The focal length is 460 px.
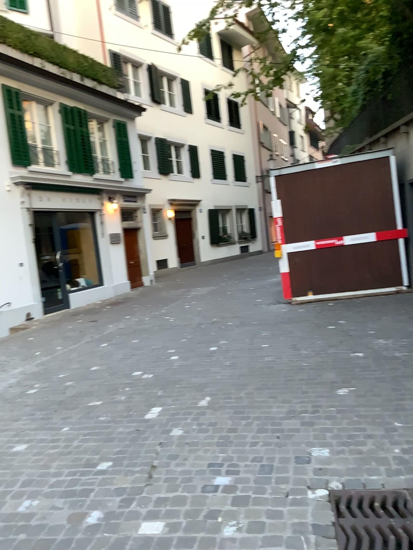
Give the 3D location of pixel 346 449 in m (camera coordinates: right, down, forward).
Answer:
(0.85, 1.09, 2.78)

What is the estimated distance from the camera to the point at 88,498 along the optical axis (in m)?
2.59

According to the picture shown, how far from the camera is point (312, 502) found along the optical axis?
7.54 feet

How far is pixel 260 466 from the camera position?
106 inches

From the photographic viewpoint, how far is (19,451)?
10.8ft

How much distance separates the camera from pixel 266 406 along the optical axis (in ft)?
11.8

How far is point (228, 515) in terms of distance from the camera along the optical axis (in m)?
2.27

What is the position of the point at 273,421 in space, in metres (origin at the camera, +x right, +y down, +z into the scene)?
(0.49, 1.10, 3.30)

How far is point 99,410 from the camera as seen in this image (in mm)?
3969

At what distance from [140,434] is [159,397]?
78cm

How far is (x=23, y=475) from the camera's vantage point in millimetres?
2945

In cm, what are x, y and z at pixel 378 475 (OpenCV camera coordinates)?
(94, 112, 250)

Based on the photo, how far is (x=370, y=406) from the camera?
3.33 m

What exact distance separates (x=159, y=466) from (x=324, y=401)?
4.60 ft
